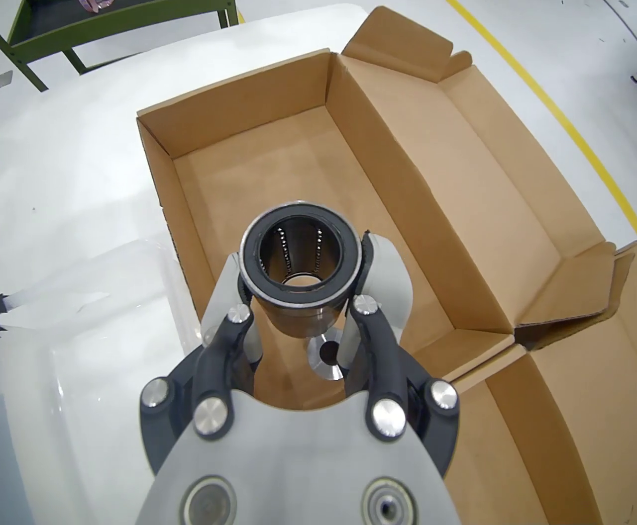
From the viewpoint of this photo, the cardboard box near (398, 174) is 22 centimeters away.
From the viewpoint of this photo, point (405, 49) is 26 centimeters away.
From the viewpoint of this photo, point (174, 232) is 19 centimeters away.
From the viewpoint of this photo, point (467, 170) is 24 centimeters away.
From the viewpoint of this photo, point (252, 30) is 34 centimeters away.
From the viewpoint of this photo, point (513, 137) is 30 centimeters away.
